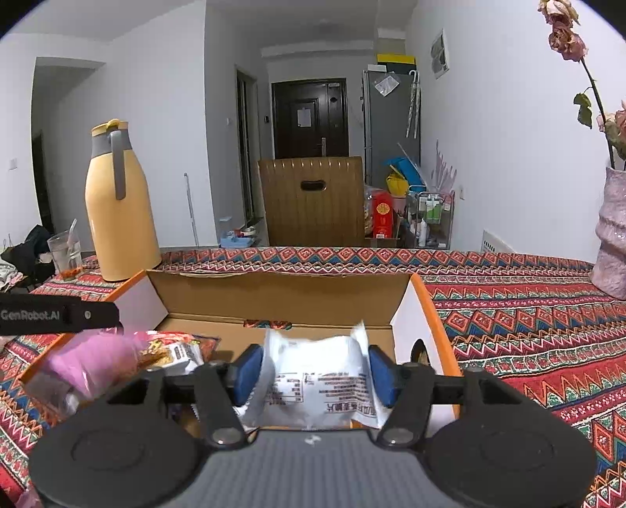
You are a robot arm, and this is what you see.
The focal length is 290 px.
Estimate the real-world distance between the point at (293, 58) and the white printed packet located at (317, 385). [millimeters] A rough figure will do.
4958
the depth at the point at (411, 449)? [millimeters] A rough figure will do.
51
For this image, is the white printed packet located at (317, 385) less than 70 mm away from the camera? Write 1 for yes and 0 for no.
0
